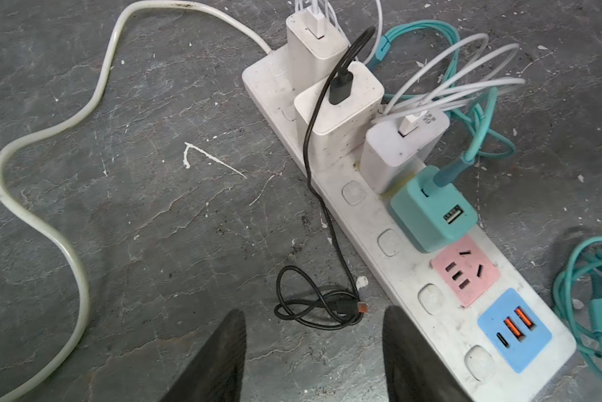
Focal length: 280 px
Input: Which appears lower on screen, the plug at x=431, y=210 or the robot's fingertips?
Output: the robot's fingertips
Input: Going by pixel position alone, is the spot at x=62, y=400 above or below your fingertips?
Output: below
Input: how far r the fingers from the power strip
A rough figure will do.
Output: about 0.16 m
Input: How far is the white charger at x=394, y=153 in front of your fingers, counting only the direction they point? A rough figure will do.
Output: about 0.09 m
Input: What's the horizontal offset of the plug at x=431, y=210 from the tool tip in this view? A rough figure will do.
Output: 0.07 m right
